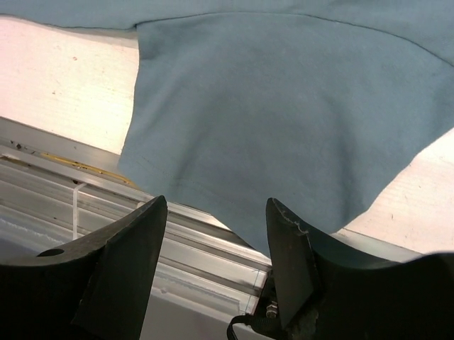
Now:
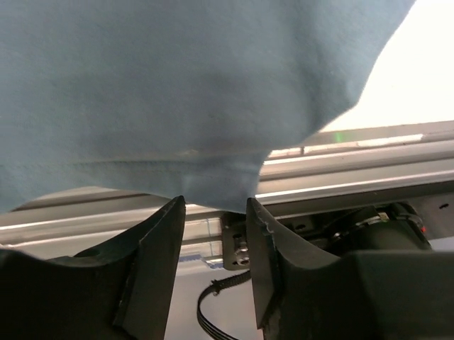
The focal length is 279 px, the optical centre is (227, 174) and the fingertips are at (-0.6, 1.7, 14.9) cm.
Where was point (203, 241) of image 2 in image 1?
[246, 291]
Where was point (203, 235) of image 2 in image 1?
[249, 284]
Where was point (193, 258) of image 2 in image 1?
[231, 305]
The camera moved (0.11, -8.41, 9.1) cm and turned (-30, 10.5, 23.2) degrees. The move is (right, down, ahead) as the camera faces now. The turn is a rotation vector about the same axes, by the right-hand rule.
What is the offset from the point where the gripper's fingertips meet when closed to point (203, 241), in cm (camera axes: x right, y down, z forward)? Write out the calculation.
Match in image 1: (246, 291)
Lens distortion: small
Corrected for the turn = (246, 291) rotated by (30, -10.5, -23.2) degrees = (208, 136)
Shift in y = 136 - 241 = -105 px
Pixels from centre = 136 - 174 = -38 px
Depth = (focal length * move down - pixels from centre * move ahead) / shift = (279 * (-8.41) - (-38) * 9.1) / (-105) = (-2346.39 - (-345.8)) / (-105) = -2000.59 / (-105) = 19.1 cm
Right of the camera = (x - centre x) * depth / focal length = (203 - 227) * 19.1 / 279 = -1.6 cm
Down from the camera = (y - centre y) * depth / focal length = (241 - 174) * 19.1 / 279 = 4.6 cm
From the fingertips = (right, down, depth) - fingertips = (-1.6, 4.6, 19.1) - (-0.6, 1.7, 14.9) = (-1.0, 2.9, 4.2) cm
Would the fingertips close on that exact spot? no
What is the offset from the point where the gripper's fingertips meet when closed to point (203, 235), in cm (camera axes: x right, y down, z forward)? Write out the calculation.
Match in image 1: (249, 284)
Lens distortion: small
Corrected for the turn = (249, 284) rotated by (30, -10.5, -23.2) degrees = (208, 129)
Shift in y = 129 - 235 = -106 px
Pixels from centre = 129 - 174 = -45 px
Depth = (focal length * move down - pixels from centre * move ahead) / shift = (279 * (-8.41) - (-45) * 9.1) / (-106) = (-2346.39 - (-409.5)) / (-106) = -1936.89 / (-106) = 18.3 cm
Right of the camera = (x - centre x) * depth / focal length = (203 - 227) * 18.3 / 279 = -1.6 cm
Down from the camera = (y - centre y) * depth / focal length = (235 - 174) * 18.3 / 279 = 4.0 cm
From the fingertips = (right, down, depth) - fingertips = (-1.6, 4.0, 18.3) - (-0.6, 1.7, 14.9) = (-1.0, 2.3, 3.4) cm
Would the fingertips close on that exact spot? no
